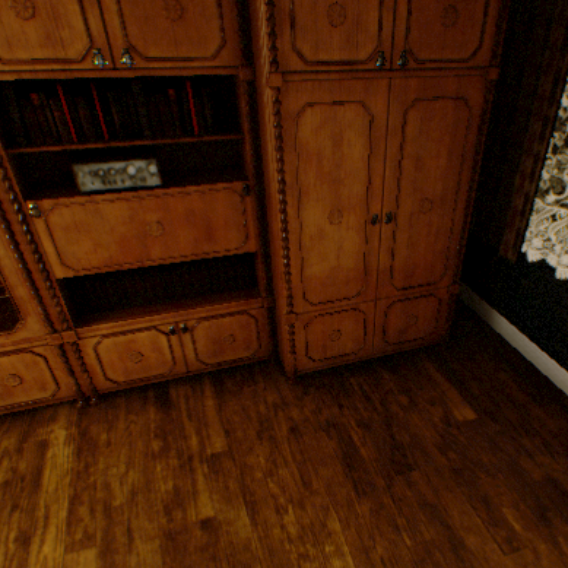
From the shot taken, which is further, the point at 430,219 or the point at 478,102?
the point at 430,219

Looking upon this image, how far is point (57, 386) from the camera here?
333 cm

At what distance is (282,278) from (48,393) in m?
1.79

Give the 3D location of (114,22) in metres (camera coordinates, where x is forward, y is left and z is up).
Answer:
(2.56, 0.77, 1.20)

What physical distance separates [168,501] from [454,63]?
297cm

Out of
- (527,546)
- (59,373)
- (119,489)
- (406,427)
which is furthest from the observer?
(59,373)

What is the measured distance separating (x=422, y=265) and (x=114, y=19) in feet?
7.26

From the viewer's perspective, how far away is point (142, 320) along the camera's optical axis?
328 cm

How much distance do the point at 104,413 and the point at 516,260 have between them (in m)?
3.30

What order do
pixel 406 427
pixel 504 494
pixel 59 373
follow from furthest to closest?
pixel 59 373 → pixel 406 427 → pixel 504 494

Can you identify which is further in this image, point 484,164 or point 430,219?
point 484,164

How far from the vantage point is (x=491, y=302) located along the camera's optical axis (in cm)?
397

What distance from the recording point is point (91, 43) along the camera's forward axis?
2.56 m

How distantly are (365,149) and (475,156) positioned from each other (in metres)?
0.77

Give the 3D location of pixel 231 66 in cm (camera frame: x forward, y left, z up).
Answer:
(275, 25, 112)

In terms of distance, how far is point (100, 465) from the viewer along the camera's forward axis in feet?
9.68

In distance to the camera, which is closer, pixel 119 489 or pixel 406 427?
pixel 119 489

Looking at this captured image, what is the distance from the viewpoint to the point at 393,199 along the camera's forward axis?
303 centimetres

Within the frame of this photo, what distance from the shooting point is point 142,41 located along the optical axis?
2.62 metres

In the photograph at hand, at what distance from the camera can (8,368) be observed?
3.21 meters

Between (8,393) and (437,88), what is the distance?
130 inches

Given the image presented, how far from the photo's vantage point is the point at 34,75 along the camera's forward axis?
2.58 meters

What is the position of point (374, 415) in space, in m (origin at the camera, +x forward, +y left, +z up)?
(3.13, -0.64, -0.93)
